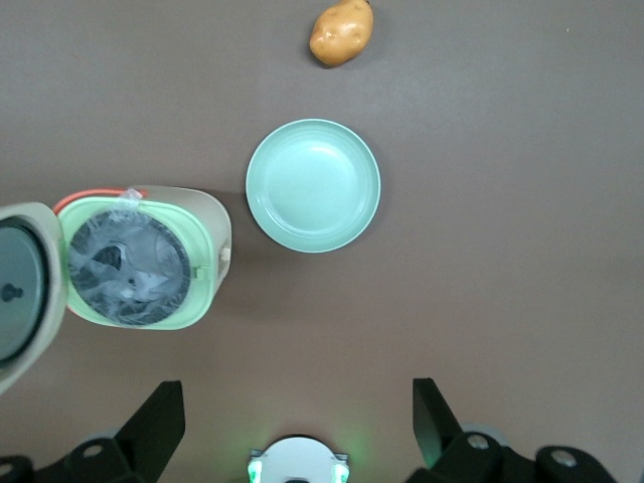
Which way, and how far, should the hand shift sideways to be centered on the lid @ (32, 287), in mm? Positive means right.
-304
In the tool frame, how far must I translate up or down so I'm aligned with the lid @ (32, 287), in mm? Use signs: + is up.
-27
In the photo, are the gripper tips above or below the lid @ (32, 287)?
below
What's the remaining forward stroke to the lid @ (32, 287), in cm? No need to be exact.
25
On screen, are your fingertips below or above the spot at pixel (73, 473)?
above
